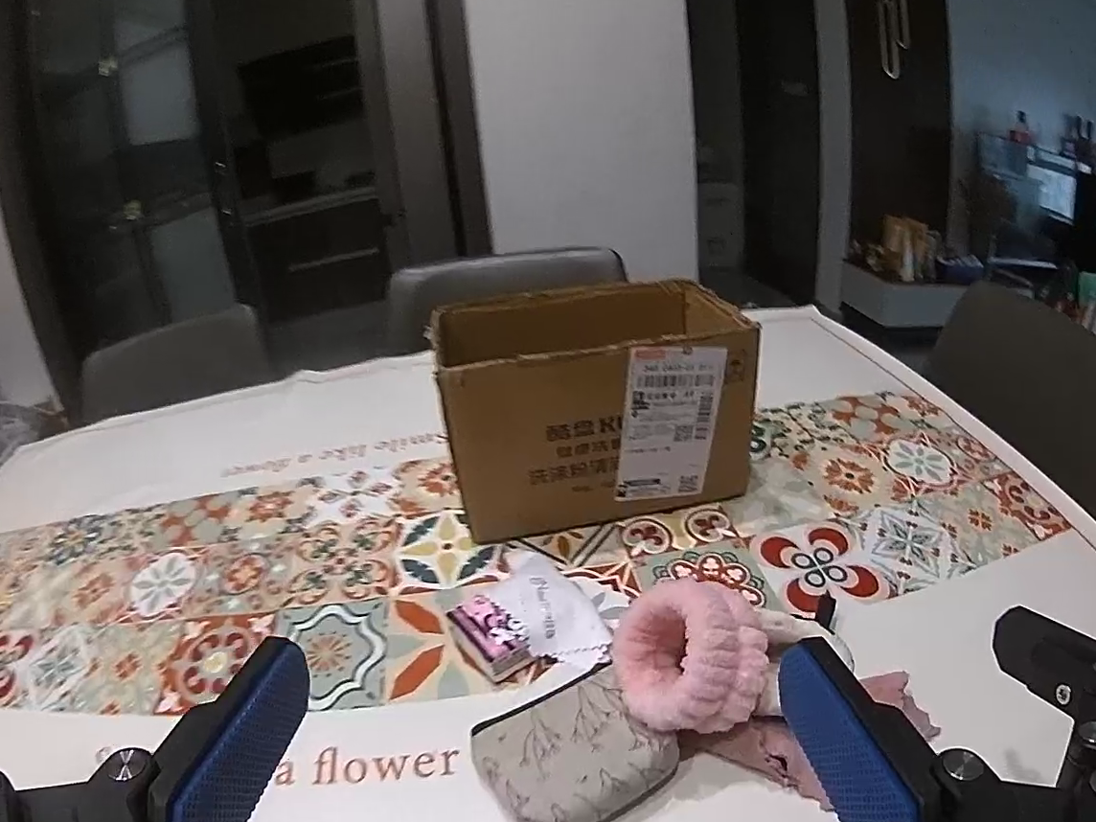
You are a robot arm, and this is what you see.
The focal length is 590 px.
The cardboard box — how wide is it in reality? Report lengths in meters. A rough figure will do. 0.23 metres
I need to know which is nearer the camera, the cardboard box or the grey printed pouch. The grey printed pouch
